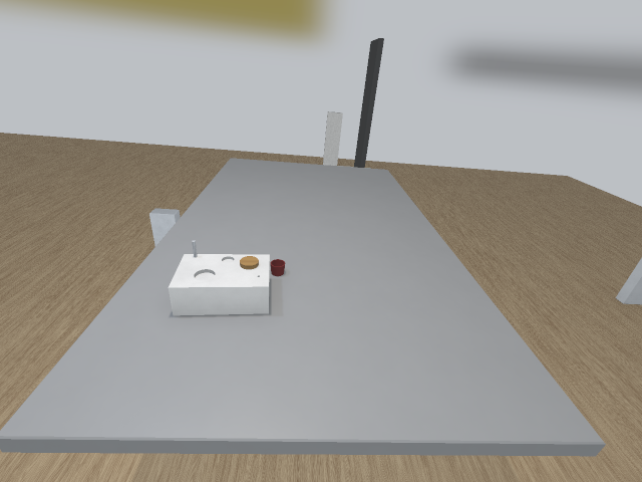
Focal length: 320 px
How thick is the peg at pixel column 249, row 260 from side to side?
3.3 centimeters
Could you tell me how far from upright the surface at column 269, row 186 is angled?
90 deg
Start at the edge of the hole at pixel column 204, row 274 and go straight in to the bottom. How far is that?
0.7 centimeters
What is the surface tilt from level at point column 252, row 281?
1 deg
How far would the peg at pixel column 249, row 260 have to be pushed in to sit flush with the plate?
0.8 centimeters
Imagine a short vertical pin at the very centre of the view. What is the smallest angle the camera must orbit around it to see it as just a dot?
62 deg
